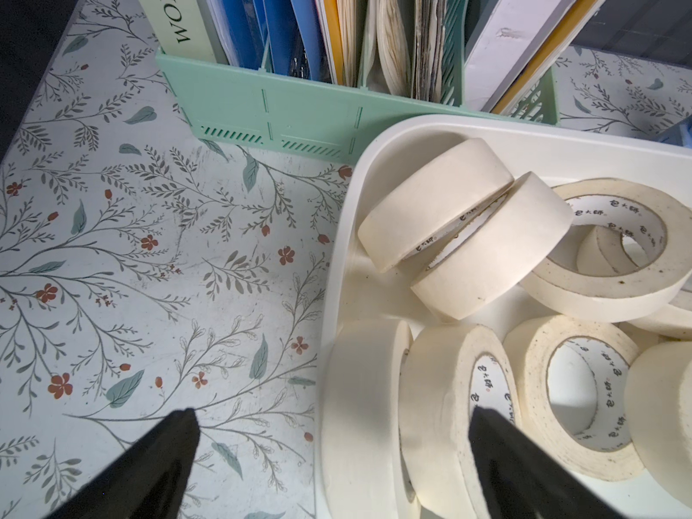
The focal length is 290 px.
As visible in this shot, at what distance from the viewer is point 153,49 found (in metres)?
0.31

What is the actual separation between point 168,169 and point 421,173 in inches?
9.73

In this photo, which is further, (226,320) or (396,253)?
(226,320)

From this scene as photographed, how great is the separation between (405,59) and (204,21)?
160 mm

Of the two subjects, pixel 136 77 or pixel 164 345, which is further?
pixel 136 77

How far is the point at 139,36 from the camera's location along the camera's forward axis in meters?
0.32

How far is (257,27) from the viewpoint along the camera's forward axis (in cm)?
21.4

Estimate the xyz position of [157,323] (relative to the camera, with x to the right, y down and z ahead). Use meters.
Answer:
(-0.165, 0.053, 0.244)

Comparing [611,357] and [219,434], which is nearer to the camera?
[219,434]

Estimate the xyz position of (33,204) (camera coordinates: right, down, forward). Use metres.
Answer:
(-0.292, -0.048, 0.254)

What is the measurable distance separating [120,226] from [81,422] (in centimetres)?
15.6

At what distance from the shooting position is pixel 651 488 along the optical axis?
0.868 feet

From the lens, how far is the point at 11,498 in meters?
0.20

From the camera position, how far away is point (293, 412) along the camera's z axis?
24.1 cm

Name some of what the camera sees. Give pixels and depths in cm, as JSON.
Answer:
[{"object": "mint-green file organiser", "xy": [297, 117], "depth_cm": 25.4}, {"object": "upright rolls", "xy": [436, 405], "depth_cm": 17.0}]

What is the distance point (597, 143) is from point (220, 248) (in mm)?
324

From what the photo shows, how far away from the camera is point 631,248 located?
11.52 inches

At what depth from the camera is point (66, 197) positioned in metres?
0.26
